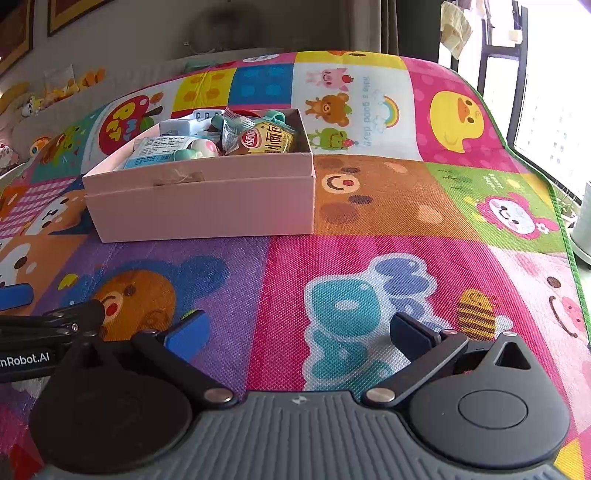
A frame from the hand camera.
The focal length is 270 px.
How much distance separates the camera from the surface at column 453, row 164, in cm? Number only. 35.9
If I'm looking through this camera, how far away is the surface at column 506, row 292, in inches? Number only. 6.5
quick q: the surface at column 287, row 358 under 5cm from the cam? no
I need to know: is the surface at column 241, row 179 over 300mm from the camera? no
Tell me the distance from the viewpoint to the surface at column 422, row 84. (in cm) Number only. 37.0
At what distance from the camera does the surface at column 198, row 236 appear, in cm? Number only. 21.3
